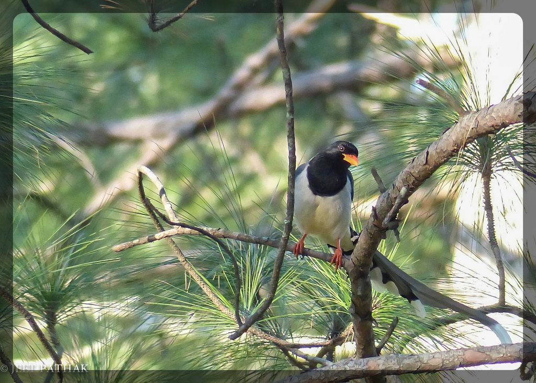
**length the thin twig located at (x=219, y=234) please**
Approximately 37 cm.

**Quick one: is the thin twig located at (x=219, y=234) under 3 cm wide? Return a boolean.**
True

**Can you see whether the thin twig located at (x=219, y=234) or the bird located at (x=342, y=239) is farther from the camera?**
The bird is more distant.

